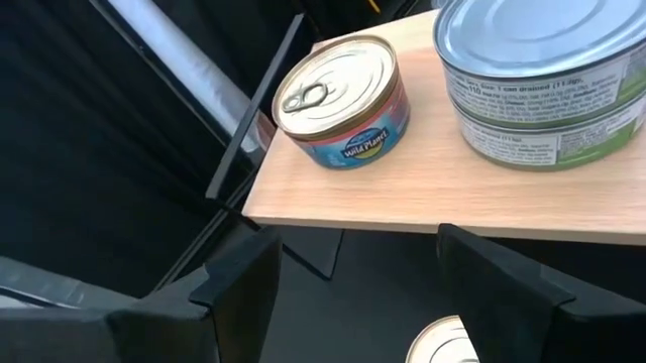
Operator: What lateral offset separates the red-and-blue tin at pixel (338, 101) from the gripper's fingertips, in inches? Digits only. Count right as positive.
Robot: -0.1
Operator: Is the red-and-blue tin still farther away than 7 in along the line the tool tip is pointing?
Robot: No
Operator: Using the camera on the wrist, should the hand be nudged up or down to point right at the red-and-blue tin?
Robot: up
